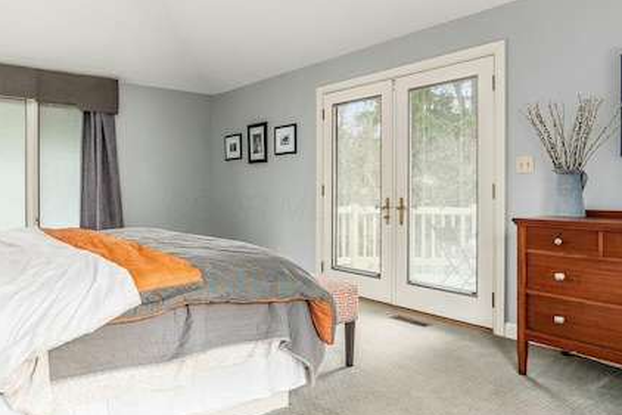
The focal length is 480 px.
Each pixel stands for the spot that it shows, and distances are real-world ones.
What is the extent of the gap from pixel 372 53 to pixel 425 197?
4.39 feet

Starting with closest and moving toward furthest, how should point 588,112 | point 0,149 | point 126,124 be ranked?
1. point 588,112
2. point 0,149
3. point 126,124

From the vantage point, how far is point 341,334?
3.21 m

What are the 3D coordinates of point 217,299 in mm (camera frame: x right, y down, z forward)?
(-364, 352, 1825)

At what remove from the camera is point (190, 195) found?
5.85 m

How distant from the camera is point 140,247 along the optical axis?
218 cm

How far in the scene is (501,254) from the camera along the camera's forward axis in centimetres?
344

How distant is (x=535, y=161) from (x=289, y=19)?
2.31 m

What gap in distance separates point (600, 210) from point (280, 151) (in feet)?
9.83

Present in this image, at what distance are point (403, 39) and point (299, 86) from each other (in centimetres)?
126

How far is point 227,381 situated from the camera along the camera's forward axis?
196 centimetres

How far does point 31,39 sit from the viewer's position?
13.8ft

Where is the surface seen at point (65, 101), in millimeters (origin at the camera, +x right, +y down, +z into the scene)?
(-2565, -1110, 4762)

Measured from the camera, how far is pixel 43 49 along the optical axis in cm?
438

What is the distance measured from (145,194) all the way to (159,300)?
4036mm

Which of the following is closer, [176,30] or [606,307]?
[606,307]

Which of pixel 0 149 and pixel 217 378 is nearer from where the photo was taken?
pixel 217 378

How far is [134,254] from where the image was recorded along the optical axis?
77.6 inches

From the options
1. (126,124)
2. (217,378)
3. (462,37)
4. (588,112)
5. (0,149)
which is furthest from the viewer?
(126,124)

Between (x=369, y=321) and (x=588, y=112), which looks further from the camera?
(x=369, y=321)

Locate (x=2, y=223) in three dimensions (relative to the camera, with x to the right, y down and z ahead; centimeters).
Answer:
(-305, 16, 443)

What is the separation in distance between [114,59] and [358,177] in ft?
9.24

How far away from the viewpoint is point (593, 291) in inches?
96.0
